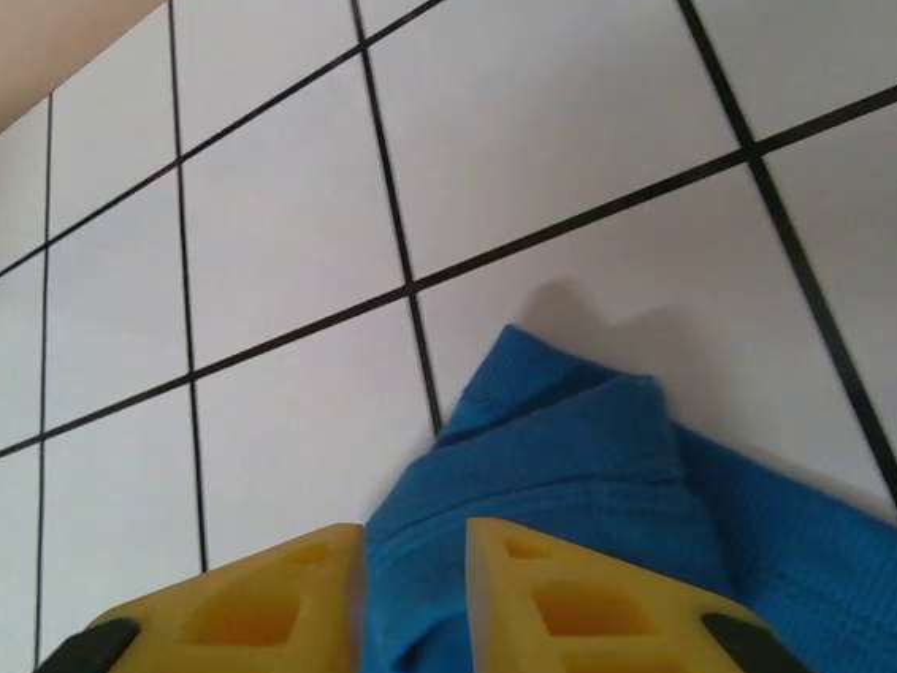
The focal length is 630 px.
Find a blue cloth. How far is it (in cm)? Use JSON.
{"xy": [561, 444], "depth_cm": 14.9}
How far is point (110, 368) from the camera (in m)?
0.270
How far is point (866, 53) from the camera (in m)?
0.146
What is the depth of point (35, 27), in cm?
32.9
